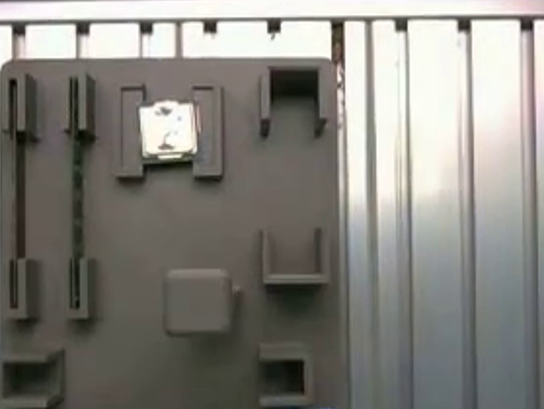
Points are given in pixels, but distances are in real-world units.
How far is it from pixel (533, 147) over to pixel (537, 180)?
21 millimeters
Report the depth value at pixel (533, 147).
[a] 775 millimeters
[b] 491 millimeters
[b]
What's the distance between pixel (135, 339) and pixel (219, 184)?
[a] 73 millimeters
[b] 108 millimeters
[c] 32 millimeters
[d] 49 millimeters
[b]
